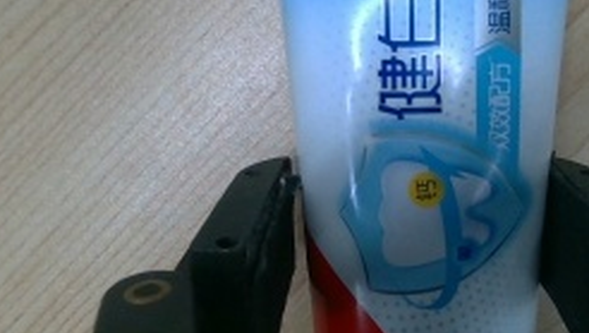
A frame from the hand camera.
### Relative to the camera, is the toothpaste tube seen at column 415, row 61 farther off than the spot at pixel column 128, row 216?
No

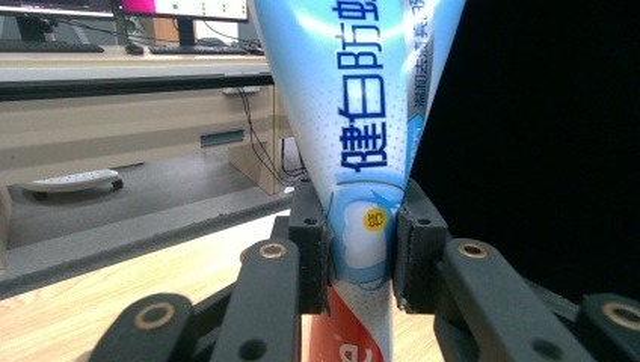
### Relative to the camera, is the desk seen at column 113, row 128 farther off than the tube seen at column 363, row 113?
Yes

